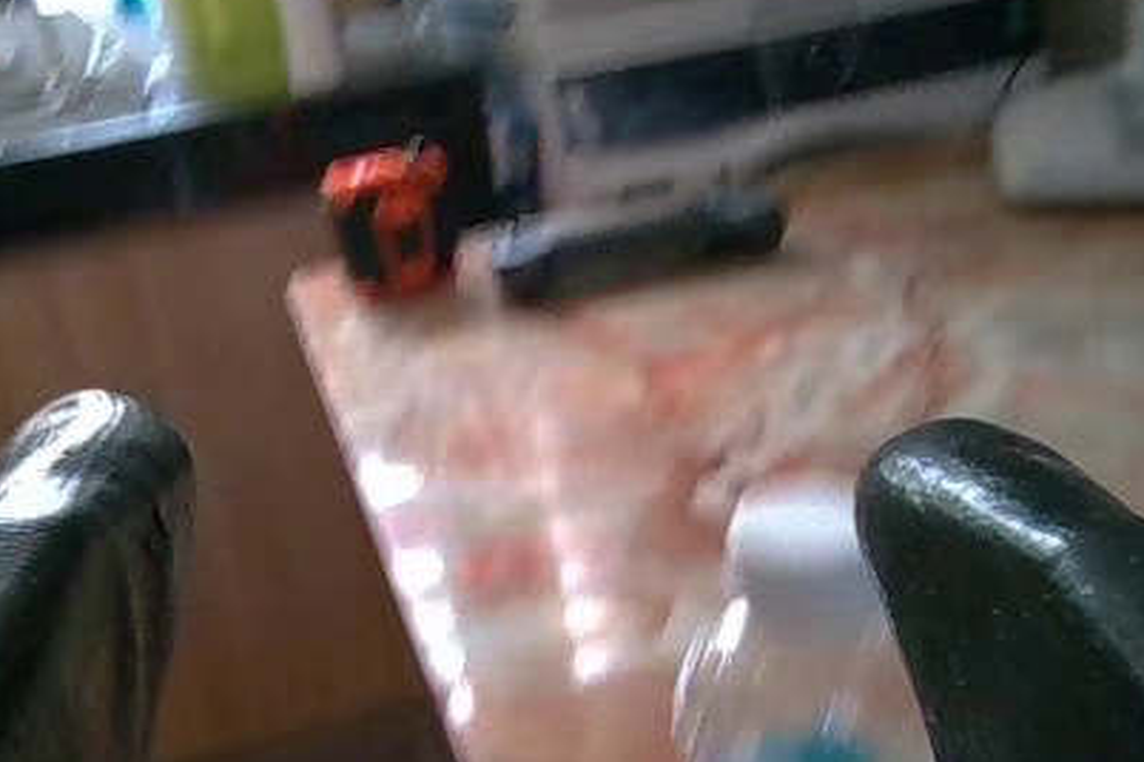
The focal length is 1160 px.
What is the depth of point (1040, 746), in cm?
7.5
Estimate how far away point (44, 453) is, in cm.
8.8
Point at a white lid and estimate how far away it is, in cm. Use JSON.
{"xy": [798, 567], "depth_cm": 22.4}
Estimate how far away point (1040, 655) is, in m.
0.07
